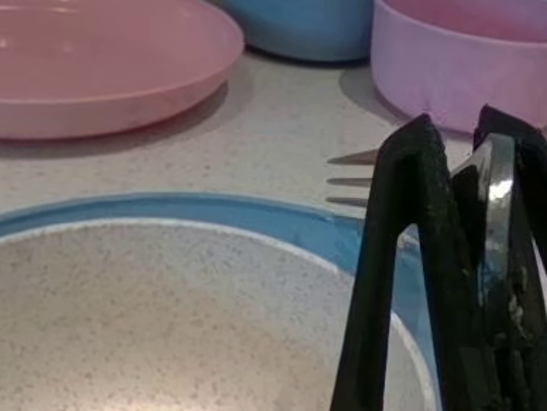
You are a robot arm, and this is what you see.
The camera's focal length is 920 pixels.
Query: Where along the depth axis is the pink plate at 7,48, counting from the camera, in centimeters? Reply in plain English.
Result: The pink plate at 7,48 appears at a camera distance of 49.3cm.
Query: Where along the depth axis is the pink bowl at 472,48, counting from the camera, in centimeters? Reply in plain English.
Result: The pink bowl at 472,48 appears at a camera distance of 41.3cm.
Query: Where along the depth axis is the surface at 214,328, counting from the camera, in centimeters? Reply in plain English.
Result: The surface at 214,328 appears at a camera distance of 22.7cm.
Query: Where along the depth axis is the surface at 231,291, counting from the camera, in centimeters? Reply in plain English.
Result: The surface at 231,291 appears at a camera distance of 22.2cm.
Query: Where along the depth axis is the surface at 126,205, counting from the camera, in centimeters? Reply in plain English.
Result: The surface at 126,205 appears at a camera distance of 29.4cm.
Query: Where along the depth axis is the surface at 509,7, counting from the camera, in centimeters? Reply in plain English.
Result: The surface at 509,7 appears at a camera distance of 48.1cm.
